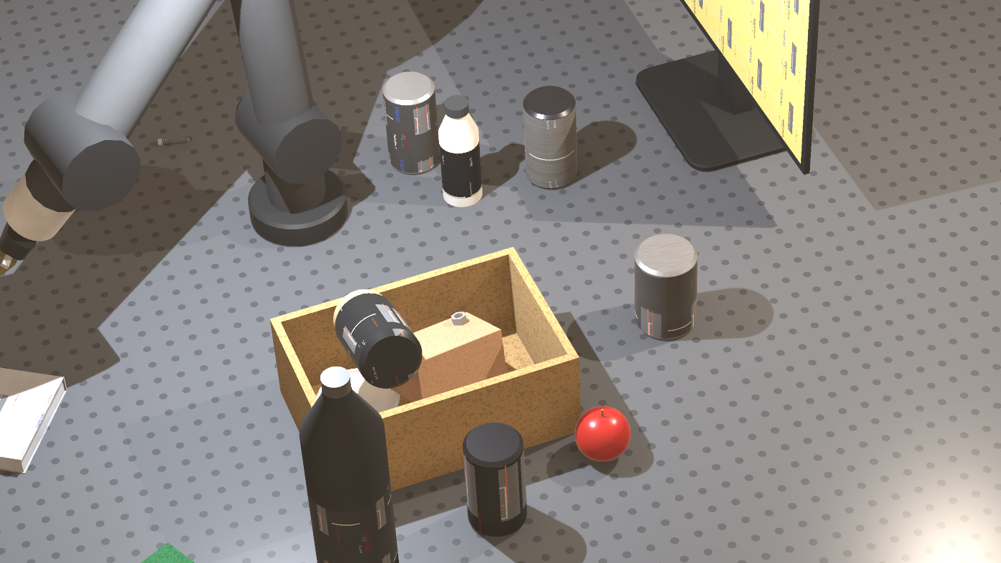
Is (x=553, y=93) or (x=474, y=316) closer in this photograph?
(x=474, y=316)

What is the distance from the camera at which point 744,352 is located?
2.924 m

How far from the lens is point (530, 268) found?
3.045 meters

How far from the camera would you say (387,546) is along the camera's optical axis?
2.629 metres

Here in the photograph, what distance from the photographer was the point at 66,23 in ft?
11.314

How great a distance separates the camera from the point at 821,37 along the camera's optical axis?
3.355 metres

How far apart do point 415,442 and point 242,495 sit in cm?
21.1

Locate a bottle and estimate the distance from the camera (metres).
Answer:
(347,476), 2.523 metres

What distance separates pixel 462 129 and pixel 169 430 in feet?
1.733

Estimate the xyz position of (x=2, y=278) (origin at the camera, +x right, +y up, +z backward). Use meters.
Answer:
(-0.619, 0.004, -3.072)

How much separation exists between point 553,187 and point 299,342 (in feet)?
1.505

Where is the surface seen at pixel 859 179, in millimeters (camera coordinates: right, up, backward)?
(457, 130, -3140)

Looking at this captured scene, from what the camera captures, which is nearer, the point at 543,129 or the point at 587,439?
the point at 587,439

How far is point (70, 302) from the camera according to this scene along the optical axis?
3.035 meters

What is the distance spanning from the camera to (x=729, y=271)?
3.027 meters

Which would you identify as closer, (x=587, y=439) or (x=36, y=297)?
(x=587, y=439)

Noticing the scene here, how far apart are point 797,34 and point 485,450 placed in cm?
64.8

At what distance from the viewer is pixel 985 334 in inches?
115.35

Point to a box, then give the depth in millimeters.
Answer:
[455,357], 2809 millimeters
